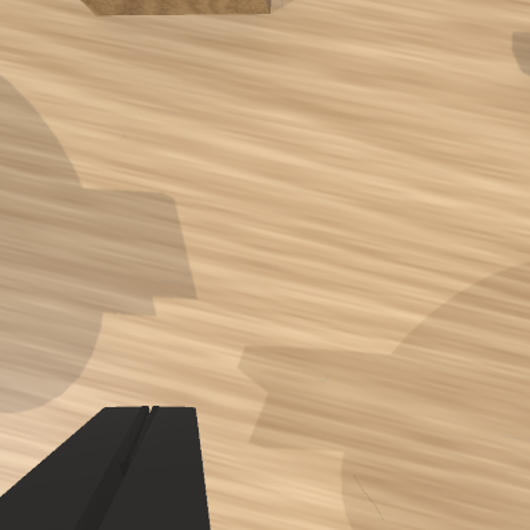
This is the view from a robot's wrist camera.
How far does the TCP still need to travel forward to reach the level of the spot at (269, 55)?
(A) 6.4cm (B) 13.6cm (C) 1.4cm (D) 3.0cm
(A) 6.4cm

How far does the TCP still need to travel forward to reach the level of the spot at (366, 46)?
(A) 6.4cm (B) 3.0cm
(A) 6.4cm

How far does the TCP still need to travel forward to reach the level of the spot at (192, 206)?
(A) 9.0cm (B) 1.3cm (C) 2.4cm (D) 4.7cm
(D) 4.7cm

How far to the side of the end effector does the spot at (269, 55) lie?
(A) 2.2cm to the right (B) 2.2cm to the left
(A) 2.2cm to the right

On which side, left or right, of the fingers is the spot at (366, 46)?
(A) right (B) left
(A) right

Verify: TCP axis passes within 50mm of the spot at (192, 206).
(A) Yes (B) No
(A) Yes

